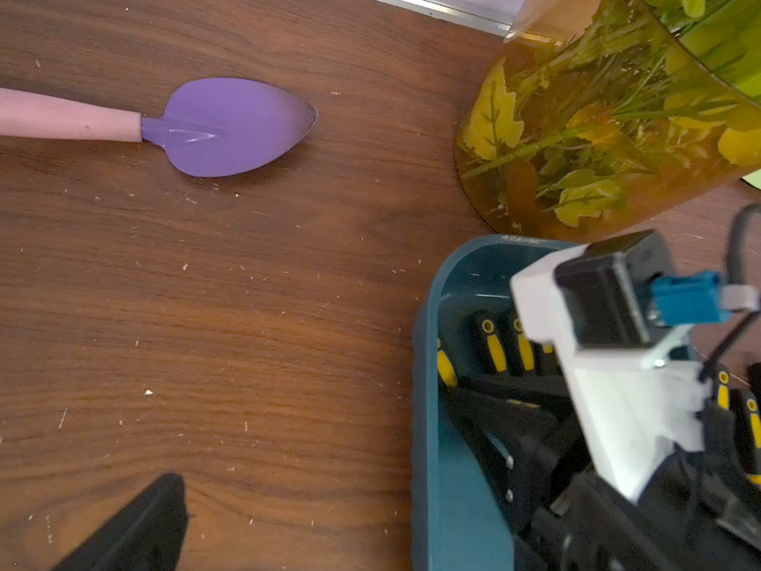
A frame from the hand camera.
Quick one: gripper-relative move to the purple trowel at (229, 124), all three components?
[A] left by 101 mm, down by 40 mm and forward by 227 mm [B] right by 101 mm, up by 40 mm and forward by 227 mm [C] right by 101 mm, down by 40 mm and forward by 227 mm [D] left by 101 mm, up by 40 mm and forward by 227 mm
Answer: [D]
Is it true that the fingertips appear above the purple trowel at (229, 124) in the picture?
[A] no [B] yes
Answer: [A]
